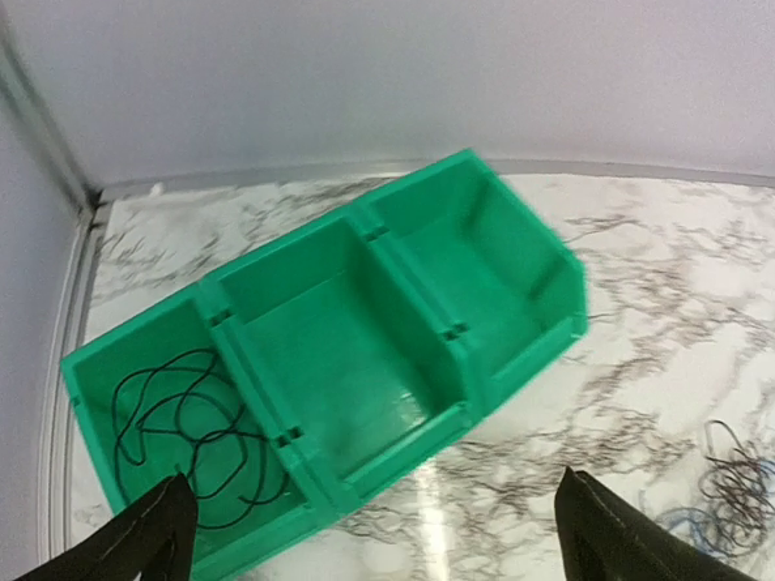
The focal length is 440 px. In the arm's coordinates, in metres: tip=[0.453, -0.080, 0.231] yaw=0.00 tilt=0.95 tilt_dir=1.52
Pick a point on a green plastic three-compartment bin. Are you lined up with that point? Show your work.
Green plastic three-compartment bin: at (358, 340)
Going straight down, the gripper lands at: (357, 504)
Offset right in the image ~ 0.001 m
Offset up in the image ~ 0.129 m
Image right, in the arm's axes = (cos(yaw), sin(yaw)) = (cos(0.00), sin(0.00)) = (1.000, 0.000)
Image up, in the arm's axes = (-sin(yaw), cos(yaw)) = (0.000, 1.000)
Move = offset right * image right + offset up * image up = 0.001 * (1.000, 0.000) + 0.129 * (0.000, 1.000) = (0.001, 0.129) m
New position = tip + move = (0.453, -0.080) + (0.001, 0.129) = (0.454, 0.049) m
Length of the move = sqrt(0.001**2 + 0.129**2) = 0.129 m
Lined up (within 0.02 m)? 0.129 >= 0.02, so no
